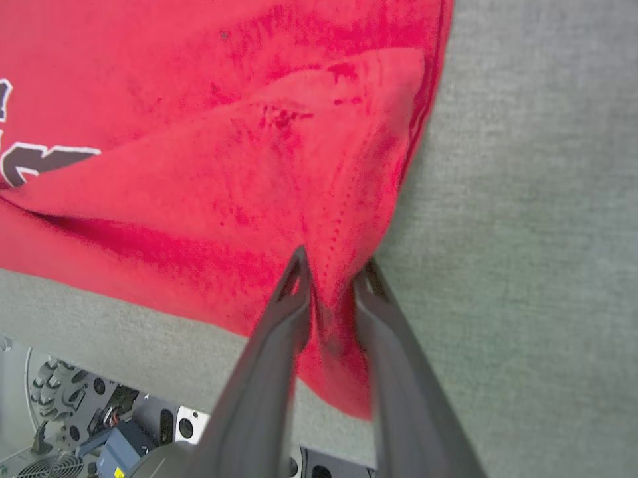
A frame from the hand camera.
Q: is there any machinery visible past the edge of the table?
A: yes, some metal and mechanical parts show in the bottom left corner.
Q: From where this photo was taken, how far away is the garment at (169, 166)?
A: Approx. 12.3 cm
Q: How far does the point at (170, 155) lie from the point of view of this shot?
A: Approx. 12.2 cm
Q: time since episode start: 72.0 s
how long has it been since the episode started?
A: it's been 72.0 seconds since the episode started.
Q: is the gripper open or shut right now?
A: mostly closed, pinching fabric
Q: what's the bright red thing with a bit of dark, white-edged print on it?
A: it's a piece of red fabric, probably a shirt or jersey.
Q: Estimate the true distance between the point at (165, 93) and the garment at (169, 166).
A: Approx. 3.4 cm
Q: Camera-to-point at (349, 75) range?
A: Approx. 10.1 cm
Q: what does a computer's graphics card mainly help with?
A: rendering images and video
